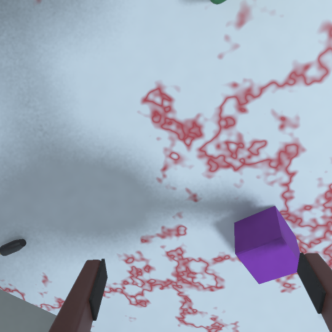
Which of these is closer to the viewer: point (20, 57) or the plug @ (9, 248)? Reply in plain English.

Point (20, 57) is closer to the camera.

What's the camera depth reading for the block @ (266, 245)? Reply in plain English.

The block @ (266, 245) sits about 0.162 m away.

Estimate how far the plug @ (9, 248) lies from point (115, 321) in the physical scene. Reply in plain English.

I get 0.110 m.

Let me know the depth of point (302, 16). Reply in plain English.

Maybe 0.130 m.

